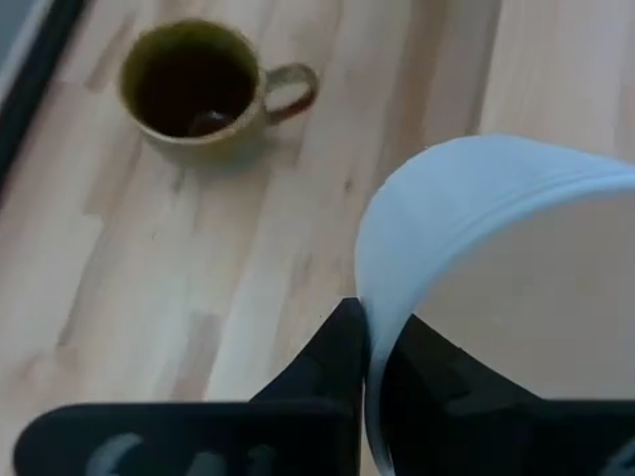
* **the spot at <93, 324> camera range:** 36.9 cm
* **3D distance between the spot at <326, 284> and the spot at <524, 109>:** 21.4 cm
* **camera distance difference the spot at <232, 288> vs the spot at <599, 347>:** 25.5 cm
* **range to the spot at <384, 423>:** 8.8 cm
